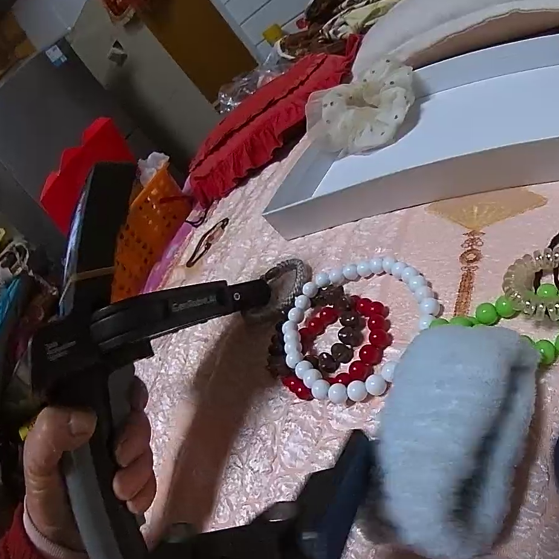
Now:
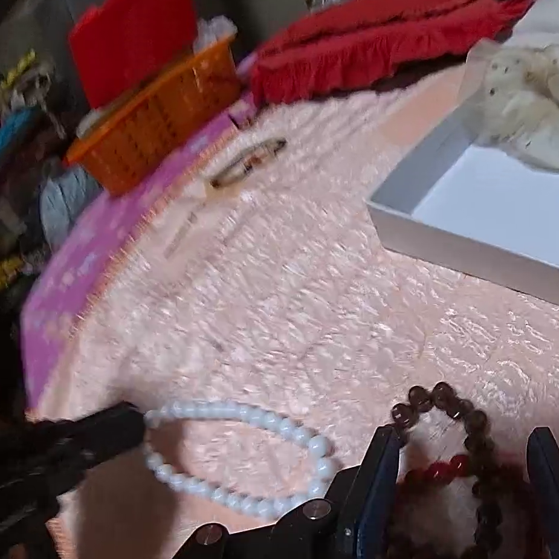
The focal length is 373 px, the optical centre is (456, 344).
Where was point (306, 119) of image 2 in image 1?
[238, 199]
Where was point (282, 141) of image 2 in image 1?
[225, 219]
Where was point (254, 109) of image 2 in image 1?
[203, 210]
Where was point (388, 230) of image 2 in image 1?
[282, 224]
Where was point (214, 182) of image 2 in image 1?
[188, 264]
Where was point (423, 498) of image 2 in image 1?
[310, 343]
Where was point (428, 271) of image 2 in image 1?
[310, 237]
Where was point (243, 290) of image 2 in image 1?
hidden
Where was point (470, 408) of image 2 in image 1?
[332, 286]
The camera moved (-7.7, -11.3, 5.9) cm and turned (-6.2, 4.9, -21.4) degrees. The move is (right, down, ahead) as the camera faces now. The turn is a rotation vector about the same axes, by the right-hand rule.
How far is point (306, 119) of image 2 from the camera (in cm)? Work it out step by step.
In image 1: (238, 199)
Lens distortion: too large to triangulate
Estimated depth ≈ 30.6 cm
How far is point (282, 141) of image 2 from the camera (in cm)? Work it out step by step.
In image 1: (225, 219)
Lens distortion: too large to triangulate
Estimated depth ≈ 28.8 cm
